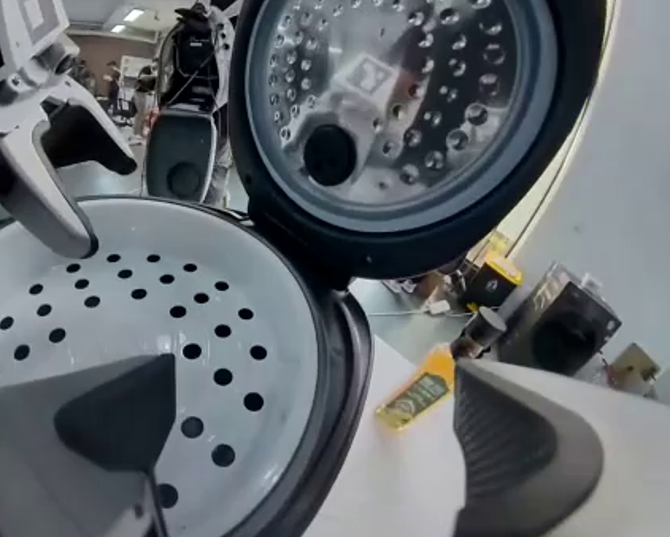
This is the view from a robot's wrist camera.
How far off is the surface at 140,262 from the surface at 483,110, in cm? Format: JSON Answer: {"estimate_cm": 21.0}
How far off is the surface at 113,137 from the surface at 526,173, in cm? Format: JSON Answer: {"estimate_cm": 29.9}
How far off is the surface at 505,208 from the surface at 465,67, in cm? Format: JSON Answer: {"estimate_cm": 7.7}
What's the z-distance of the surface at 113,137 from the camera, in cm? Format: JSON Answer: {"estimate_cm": 14.1}
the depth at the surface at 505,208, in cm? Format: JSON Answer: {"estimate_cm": 11.1}
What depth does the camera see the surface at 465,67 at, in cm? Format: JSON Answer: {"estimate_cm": 9.3}
